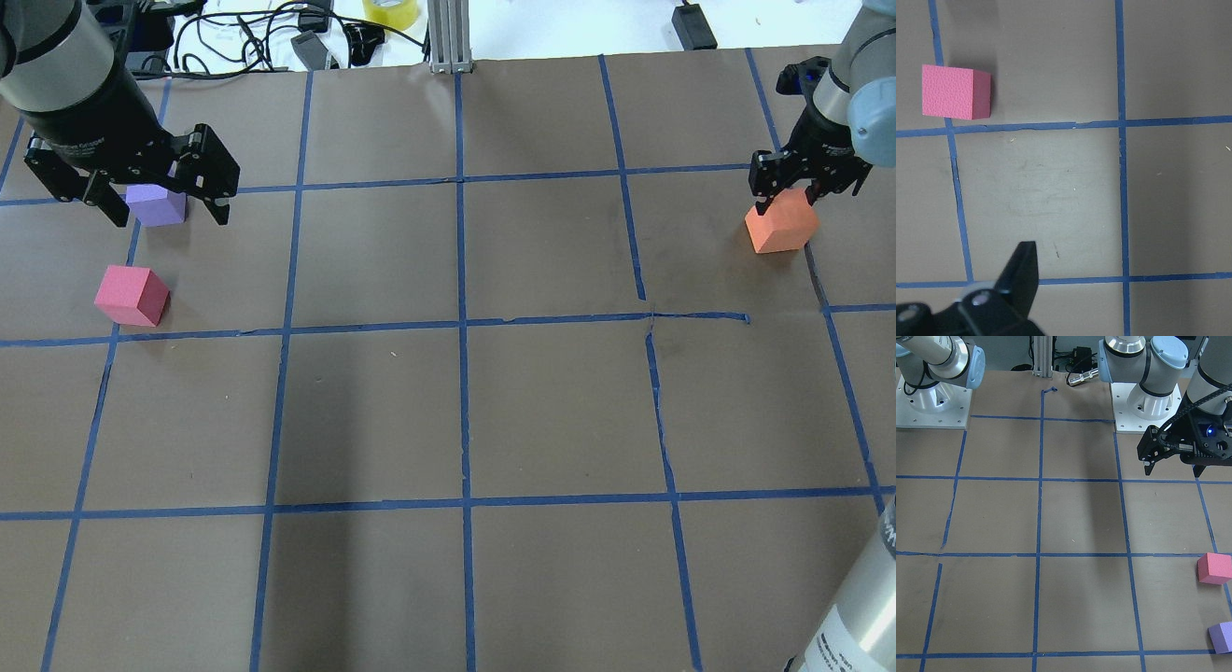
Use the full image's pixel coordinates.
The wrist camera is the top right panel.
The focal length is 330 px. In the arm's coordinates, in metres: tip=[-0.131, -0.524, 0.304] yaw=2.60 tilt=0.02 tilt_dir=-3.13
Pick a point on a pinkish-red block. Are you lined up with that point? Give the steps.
Pinkish-red block: at (954, 91)
Spot straight below the gripper: (1121, 151)
Gap right in the image ≈ -0.196 m
Gap up in the image ≈ 0.084 m
Image right, in the arm's axes = (cos(yaw), sin(yaw)) = (cos(2.60), sin(2.60)) = (-0.857, 0.516)
Image up, in the arm's axes = (-sin(yaw), cos(yaw)) = (-0.516, -0.857)
Move = gap right × image right + gap up × image up = -0.196 × (-0.857, 0.516) + 0.084 × (-0.516, -0.857) = (0.125, -0.173) m
Goal = tip + move = (-0.131, -0.524) + (0.125, -0.173) = (-0.006, -0.697) m
Distance to move = √(0.125² + (-0.173)²) = 0.213 m
Lined up (within 0.02 m)? 0.213 ≥ 0.02, so no
